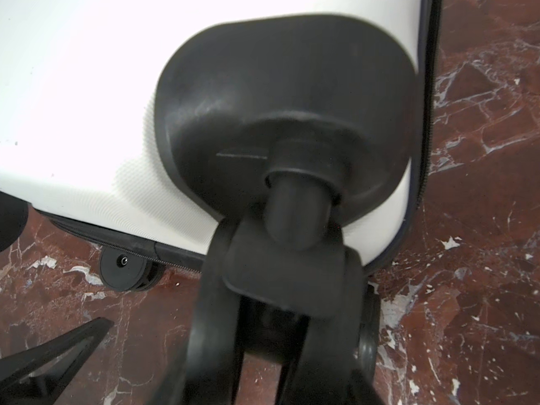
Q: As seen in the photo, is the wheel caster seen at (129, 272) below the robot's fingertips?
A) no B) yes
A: A)
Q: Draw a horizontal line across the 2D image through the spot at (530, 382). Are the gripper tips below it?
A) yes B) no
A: B)
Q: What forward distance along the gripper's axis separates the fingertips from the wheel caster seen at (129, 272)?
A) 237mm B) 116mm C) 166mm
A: C)
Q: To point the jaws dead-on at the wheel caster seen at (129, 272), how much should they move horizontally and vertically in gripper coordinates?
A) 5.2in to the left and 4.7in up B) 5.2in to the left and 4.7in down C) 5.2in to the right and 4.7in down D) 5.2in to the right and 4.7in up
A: B)
